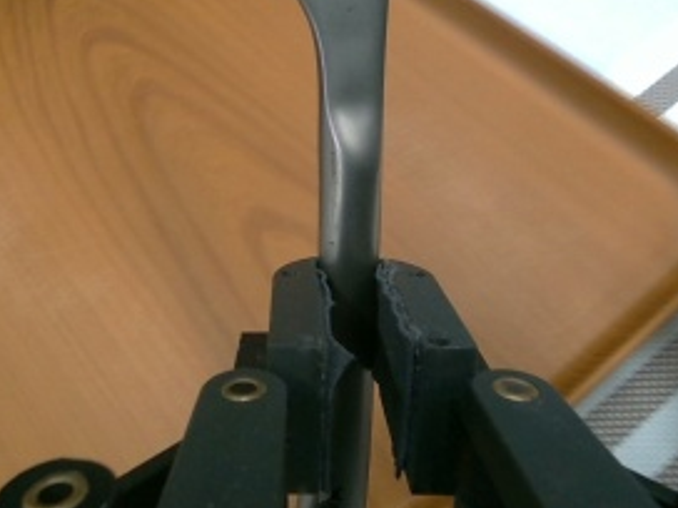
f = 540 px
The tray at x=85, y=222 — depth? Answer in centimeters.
20.8 cm.
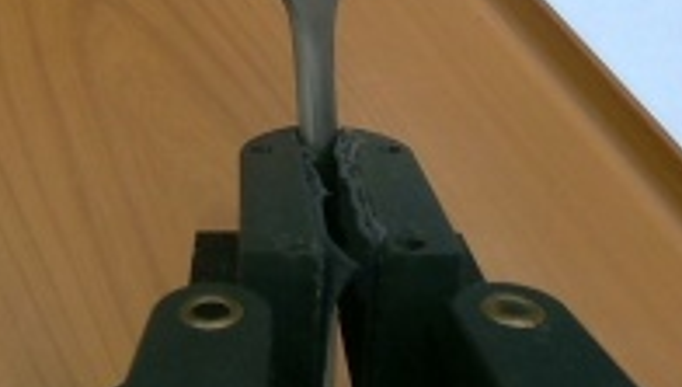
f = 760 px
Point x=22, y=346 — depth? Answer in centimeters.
17.6 cm.
